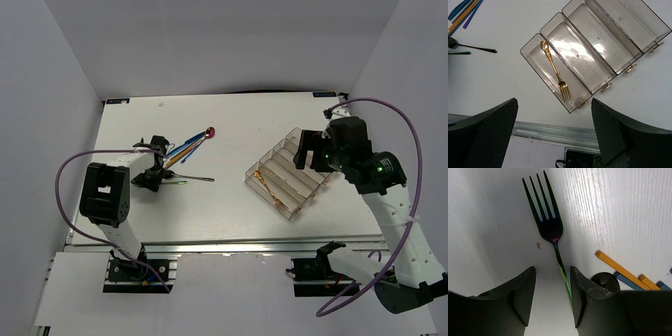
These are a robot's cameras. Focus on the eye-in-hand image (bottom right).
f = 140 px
Which is closest to the camera between the orange chopstick at pixel (616, 267) and the rainbow fork at pixel (549, 228)?

The rainbow fork, by the look of it.

how far is the orange chopstick at pixel (616, 267) from the rainbow fork at pixel (549, 228) in real life
Measure in mm.

Straight line: 84 mm.

Is the gap between the camera and point (545, 191) smaller than 190 mm? Answer yes or no.

Yes

